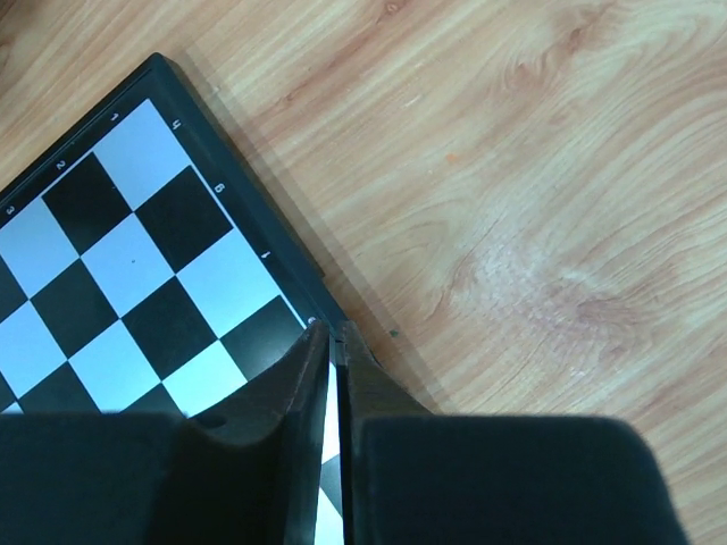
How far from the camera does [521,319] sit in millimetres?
192

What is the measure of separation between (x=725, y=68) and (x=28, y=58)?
28.8 centimetres

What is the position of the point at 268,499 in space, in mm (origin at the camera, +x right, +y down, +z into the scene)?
(-13, 30, 65)

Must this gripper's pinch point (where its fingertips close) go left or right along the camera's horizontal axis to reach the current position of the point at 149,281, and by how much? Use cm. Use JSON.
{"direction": "left", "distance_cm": 7.8}

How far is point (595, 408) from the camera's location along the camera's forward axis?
189mm

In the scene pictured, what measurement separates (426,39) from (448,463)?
192 millimetres

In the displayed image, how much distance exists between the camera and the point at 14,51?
22.0cm

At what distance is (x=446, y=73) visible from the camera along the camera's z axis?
19.1 centimetres

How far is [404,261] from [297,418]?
0.115 meters

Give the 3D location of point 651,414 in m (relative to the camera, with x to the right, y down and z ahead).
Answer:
(0.109, 0.054, 0.186)

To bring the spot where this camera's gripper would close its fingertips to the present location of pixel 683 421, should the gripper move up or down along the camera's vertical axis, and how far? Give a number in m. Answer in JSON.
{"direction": "down", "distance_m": 0.037}

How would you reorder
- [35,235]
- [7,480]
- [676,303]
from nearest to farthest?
1. [7,480]
2. [676,303]
3. [35,235]

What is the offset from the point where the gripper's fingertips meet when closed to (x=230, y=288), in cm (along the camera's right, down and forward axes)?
(-4.3, -1.2, 4.3)

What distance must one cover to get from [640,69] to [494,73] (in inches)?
2.05

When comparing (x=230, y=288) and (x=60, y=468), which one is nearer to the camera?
(x=60, y=468)

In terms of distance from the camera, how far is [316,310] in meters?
0.187

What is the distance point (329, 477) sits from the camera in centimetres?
19.0

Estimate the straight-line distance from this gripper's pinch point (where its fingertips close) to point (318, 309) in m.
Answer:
0.038

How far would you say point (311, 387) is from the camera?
0.108m

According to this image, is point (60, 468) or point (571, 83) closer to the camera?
point (60, 468)

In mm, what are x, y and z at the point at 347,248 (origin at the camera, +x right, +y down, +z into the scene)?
(-7, -10, 201)

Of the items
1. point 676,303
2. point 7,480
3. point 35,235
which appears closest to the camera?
point 7,480

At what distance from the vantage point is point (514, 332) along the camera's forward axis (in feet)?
0.631

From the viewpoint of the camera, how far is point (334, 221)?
0.201 meters

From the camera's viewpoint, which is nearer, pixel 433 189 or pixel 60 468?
pixel 60 468

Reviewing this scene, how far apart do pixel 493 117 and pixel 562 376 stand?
104 millimetres

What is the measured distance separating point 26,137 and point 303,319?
0.159m
